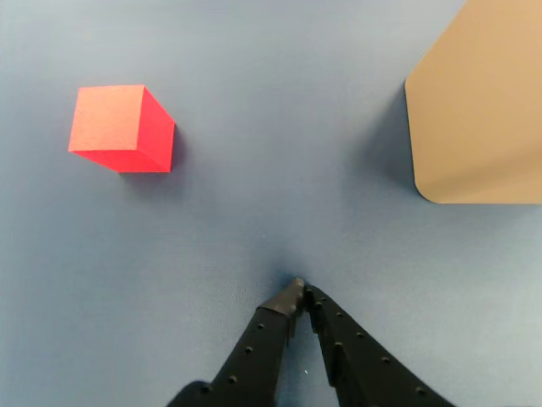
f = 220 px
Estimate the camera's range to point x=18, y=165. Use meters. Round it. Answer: 0.16 m
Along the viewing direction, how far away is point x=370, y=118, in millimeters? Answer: 166 mm
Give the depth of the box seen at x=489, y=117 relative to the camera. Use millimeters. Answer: 102 mm
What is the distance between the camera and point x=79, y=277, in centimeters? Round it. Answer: 15 cm
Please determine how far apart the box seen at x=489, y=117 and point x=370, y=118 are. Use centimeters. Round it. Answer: 7 cm
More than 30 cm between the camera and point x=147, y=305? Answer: no
